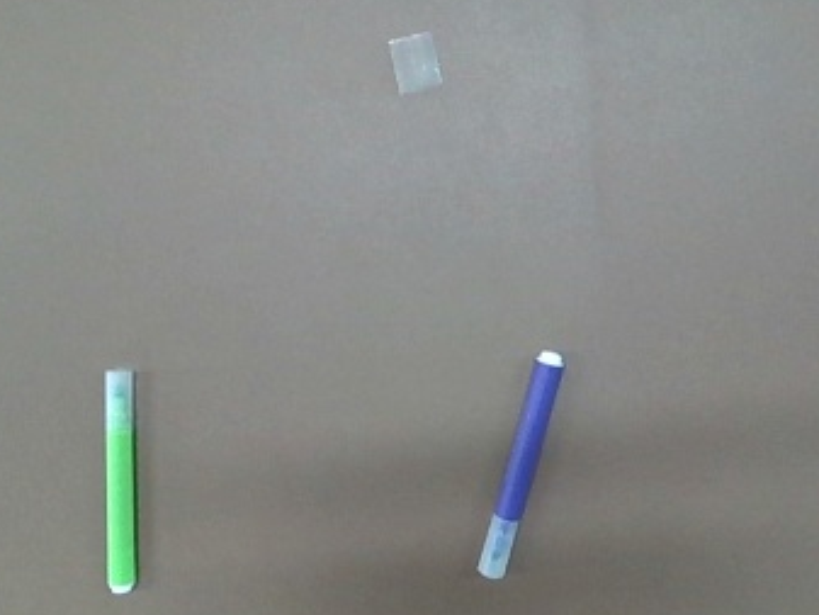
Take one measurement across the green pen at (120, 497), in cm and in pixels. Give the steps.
Actual span ≈ 13.1 cm
Opposite edges: (118, 370), (122, 591)
Span in pixels = √((122 - 118)² + (591 - 370)²) = 221 px
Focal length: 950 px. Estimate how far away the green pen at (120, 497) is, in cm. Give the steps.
Depth = focal length × actual span / span in pixels = 950 × 13.1 / 221 = 56.3 cm
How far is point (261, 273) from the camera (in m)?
0.531
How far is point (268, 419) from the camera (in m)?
0.539
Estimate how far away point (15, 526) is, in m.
0.558
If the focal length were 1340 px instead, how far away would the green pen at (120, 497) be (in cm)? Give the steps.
Depth = focal length × actual span / span in pixels = 1340 × 13.1 / 221 = 79.4 cm
